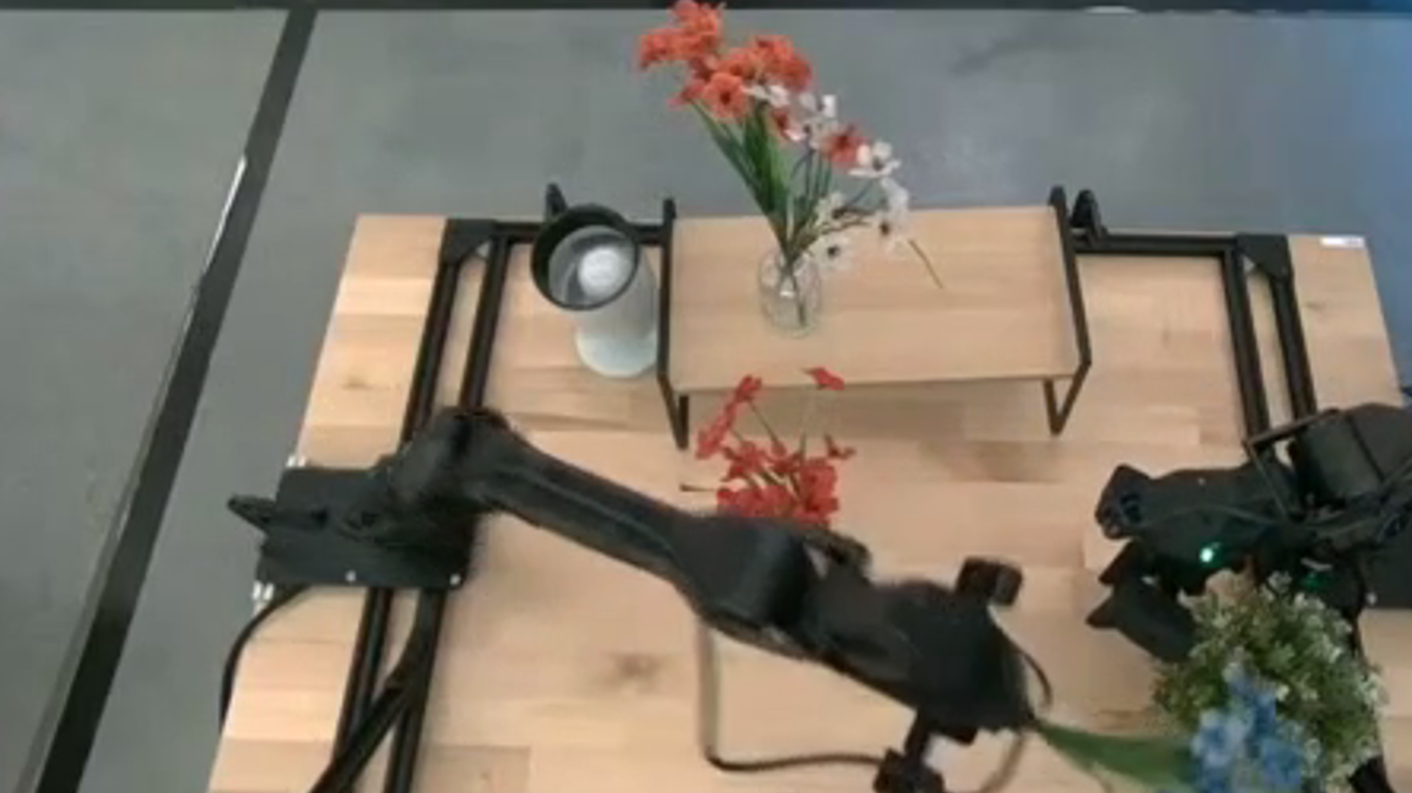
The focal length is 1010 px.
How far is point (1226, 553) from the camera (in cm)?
77.6
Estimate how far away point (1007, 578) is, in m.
0.706
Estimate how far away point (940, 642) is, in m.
0.592
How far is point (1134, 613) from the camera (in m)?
0.762
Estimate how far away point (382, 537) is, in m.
0.918
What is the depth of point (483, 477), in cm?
63.8
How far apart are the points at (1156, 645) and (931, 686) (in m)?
0.211
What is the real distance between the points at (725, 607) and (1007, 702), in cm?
19.0
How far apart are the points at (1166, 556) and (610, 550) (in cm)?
44.0
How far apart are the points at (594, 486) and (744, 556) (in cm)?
10.7
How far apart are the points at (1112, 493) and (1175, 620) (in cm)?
10.7
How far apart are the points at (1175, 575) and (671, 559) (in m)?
0.414
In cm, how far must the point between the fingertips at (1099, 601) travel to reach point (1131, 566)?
4.2
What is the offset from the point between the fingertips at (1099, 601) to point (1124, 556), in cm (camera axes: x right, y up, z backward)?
2.2, 4.0, 0.2
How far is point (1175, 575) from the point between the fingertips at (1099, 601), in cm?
10.2
